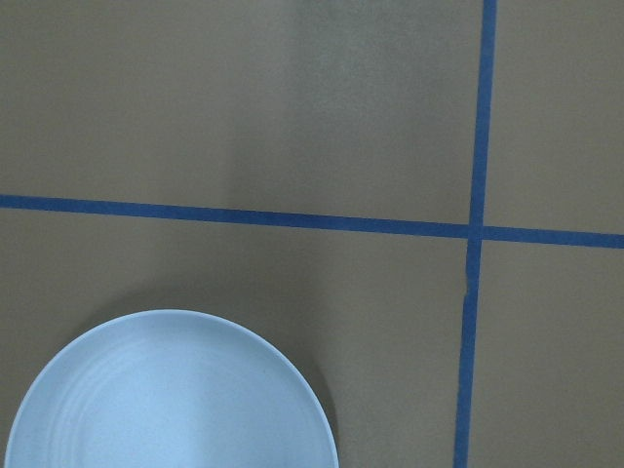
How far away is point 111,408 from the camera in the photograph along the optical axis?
325 mm

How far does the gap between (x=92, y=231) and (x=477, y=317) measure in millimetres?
288

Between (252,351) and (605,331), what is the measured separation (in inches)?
9.87

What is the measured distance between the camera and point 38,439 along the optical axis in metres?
0.314

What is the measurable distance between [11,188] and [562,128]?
0.409 m

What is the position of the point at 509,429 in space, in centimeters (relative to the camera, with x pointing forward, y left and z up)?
(31.9, -13.9, -14.0)

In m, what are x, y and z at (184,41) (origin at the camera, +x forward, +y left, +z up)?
(0.338, 0.096, 0.143)

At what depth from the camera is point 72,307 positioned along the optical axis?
1.096 ft

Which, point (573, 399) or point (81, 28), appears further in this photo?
point (81, 28)

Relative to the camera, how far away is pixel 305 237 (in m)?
0.329

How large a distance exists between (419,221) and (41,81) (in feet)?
0.993

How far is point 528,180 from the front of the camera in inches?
12.78

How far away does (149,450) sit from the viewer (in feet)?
1.063

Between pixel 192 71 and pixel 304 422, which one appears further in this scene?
pixel 192 71

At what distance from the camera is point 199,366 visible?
0.325 meters

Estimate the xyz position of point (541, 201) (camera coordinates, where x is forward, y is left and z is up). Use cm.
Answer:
(32.4, -16.4, 2.2)

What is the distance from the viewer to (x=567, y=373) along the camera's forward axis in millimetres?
319

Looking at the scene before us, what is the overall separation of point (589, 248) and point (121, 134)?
1.152 ft

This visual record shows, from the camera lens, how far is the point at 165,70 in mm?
337

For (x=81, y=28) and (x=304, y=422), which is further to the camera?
(x=81, y=28)

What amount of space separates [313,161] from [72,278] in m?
0.198
